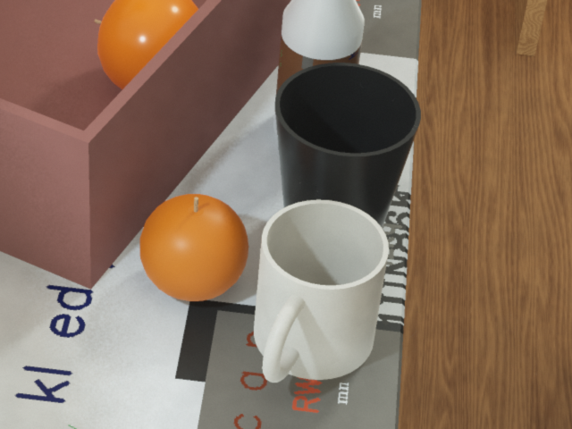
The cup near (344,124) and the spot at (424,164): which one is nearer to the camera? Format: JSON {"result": "cup near (344,124)"}
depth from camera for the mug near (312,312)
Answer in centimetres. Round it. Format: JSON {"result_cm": 90}
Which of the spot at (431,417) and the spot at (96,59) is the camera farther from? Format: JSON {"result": "spot at (431,417)"}
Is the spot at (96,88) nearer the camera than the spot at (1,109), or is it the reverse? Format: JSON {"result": "spot at (1,109)"}
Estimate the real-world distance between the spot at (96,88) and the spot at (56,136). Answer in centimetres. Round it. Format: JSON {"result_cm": 22}
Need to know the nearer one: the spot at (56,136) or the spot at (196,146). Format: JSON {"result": "spot at (56,136)"}
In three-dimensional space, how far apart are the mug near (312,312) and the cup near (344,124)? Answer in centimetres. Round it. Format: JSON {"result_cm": 17}
